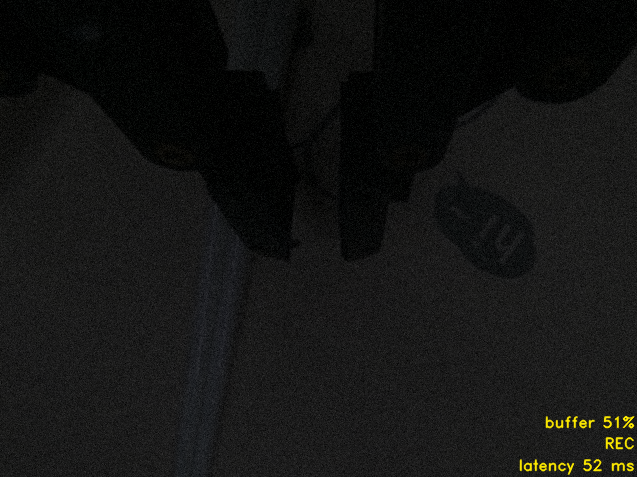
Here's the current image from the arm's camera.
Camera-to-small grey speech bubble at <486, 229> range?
About 113mm.
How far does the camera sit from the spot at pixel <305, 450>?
About 132mm.
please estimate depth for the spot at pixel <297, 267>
About 121mm.
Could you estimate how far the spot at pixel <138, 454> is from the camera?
About 139mm.
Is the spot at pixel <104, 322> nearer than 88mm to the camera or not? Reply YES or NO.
NO.
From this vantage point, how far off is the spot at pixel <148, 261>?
About 126mm.
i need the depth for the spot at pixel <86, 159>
About 123mm.
